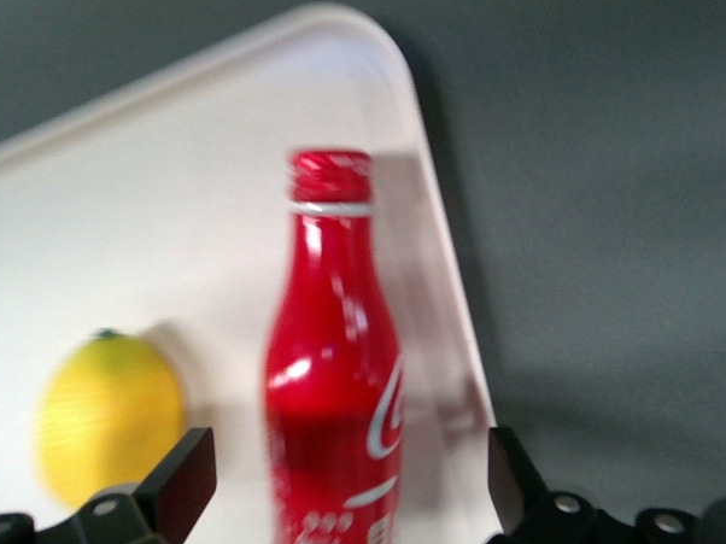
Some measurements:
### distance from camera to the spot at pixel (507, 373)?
Approximately 17.6 cm

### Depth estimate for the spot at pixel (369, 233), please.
Approximately 15.8 cm

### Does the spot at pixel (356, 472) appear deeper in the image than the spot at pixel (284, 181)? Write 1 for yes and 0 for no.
0

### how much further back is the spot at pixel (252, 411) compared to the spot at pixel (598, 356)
Approximately 4.6 cm

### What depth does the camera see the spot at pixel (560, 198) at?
Approximately 16.2 cm

